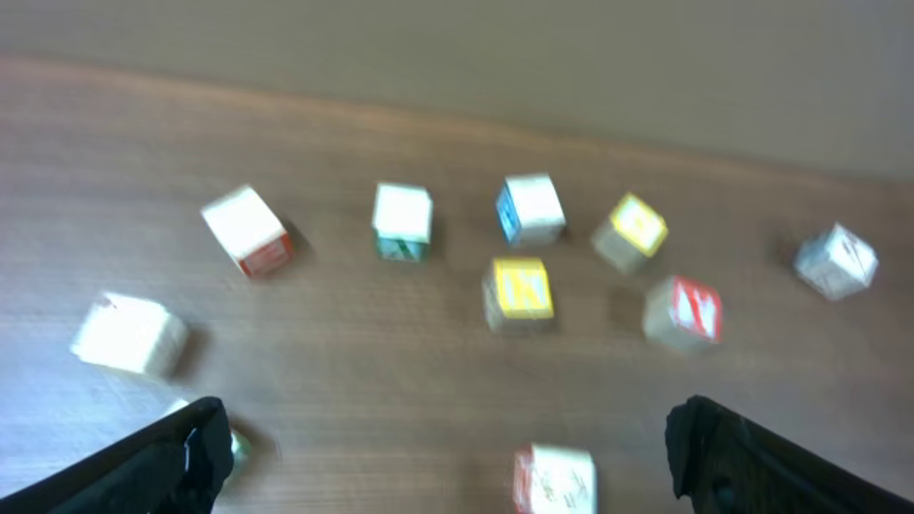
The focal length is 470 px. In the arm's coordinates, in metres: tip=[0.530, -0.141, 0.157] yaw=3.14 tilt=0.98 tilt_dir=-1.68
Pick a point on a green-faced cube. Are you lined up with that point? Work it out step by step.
Green-faced cube: pixel (402, 222)
Spot straight below the gripper: (401, 477)
Offset right in the image: about -0.010 m
Offset up in the image: about 0.131 m
Image right, in the arm's axes = (cos(yaw), sin(yaw)) = (cos(3.14), sin(3.14)) = (-1.000, 0.002)
Image up, in the arm's axes = (-sin(yaw), cos(yaw)) = (-0.002, -1.000)
Move = offset right * image right + offset up * image up = -0.010 * (-1.000, 0.002) + 0.131 * (-0.002, -1.000) = (0.010, -0.131) m
Goal = tip + move = (0.530, -0.141) + (0.010, -0.131) = (0.540, -0.272) m
Distance to move = sqrt(0.010^2 + (-0.131)^2) = 0.131 m
Lined up (within 0.02 m)? 0.131 >= 0.02, so no
